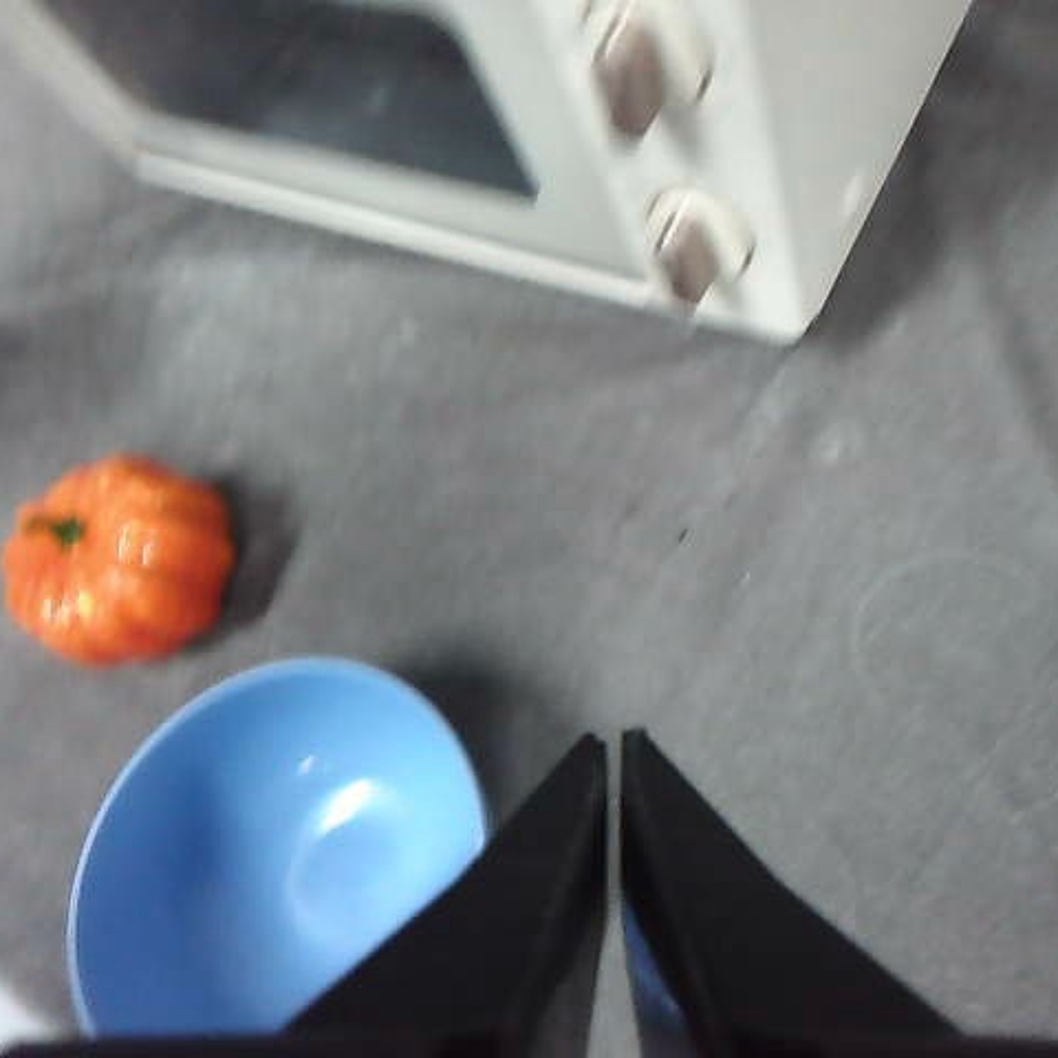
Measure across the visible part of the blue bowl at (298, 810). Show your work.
True size ≈ 13.4 cm
Opposite edges: (72, 996), (429, 705)
Apparent size = √((429 - 72)² + (996 - 705)²) = 461 px
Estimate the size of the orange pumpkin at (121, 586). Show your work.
True size ≈ 7.9 cm
Opposite edges: (102, 459), (132, 657)
Apparent size = √((132 - 102)² + (657 - 459)²) = 200 px
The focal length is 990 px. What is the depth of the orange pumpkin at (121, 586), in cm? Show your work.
Depth = focal length · true size / apparent size = 990 · 7.9 / 200 = 39.1 cm
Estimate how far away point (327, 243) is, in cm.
47.8
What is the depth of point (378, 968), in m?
0.074
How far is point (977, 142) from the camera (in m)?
0.407
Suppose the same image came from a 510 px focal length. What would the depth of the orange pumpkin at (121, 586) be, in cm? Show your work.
Depth = focal length · true size / apparent size = 510 · 7.9 / 200 = 20.1 cm
